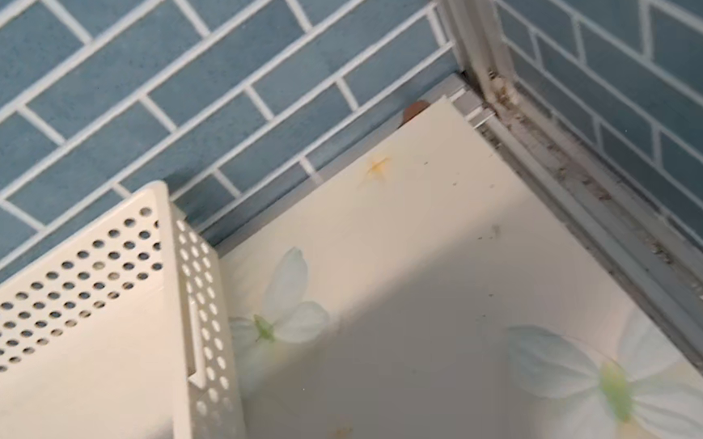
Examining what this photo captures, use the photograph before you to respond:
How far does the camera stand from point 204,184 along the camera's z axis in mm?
466

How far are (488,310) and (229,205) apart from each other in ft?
0.83

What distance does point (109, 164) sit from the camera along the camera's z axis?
0.43 metres

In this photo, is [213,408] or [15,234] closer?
[213,408]

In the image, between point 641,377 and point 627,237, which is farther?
point 627,237

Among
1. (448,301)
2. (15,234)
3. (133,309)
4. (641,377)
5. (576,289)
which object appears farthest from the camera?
(133,309)

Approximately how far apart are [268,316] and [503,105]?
255mm

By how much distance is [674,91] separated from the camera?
0.867 feet

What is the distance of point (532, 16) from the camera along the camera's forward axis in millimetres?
371

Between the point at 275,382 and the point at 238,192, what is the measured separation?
0.561 ft

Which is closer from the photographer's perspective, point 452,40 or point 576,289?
point 576,289

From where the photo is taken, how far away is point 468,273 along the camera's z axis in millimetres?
358

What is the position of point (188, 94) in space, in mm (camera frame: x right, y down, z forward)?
(-120, -88, 414)

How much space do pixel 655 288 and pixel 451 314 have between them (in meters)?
0.13

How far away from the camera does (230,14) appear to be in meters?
0.39

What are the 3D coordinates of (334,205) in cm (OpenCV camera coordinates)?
(-1.2, -1.0, 44.3)

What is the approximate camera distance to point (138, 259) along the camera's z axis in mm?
455

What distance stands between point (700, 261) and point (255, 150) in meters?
0.34

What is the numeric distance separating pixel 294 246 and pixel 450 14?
21.5 centimetres

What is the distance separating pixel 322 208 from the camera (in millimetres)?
447

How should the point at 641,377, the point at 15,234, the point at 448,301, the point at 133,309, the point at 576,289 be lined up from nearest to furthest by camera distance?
the point at 641,377 → the point at 576,289 → the point at 448,301 → the point at 15,234 → the point at 133,309

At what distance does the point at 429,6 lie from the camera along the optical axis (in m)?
0.44

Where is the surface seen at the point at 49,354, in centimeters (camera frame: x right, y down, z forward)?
(-25.9, 10.8, 48.6)
